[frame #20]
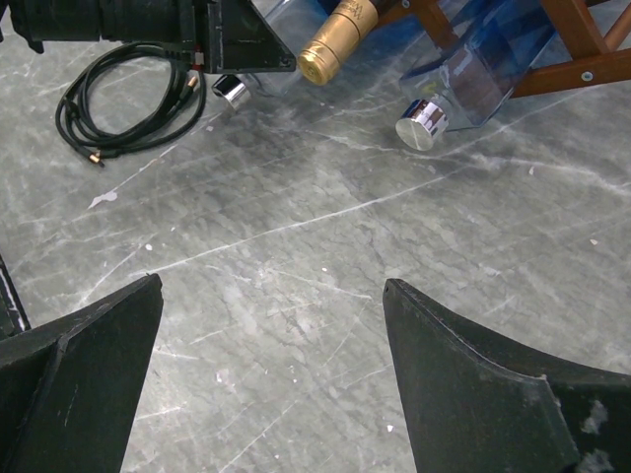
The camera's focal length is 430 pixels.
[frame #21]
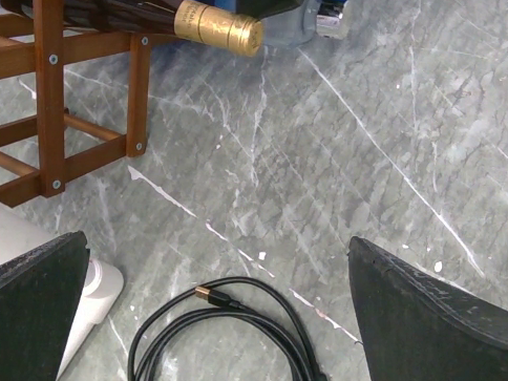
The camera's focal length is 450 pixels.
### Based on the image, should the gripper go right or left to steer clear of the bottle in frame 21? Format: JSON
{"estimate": "right"}

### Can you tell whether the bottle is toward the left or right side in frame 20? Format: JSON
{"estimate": "right"}

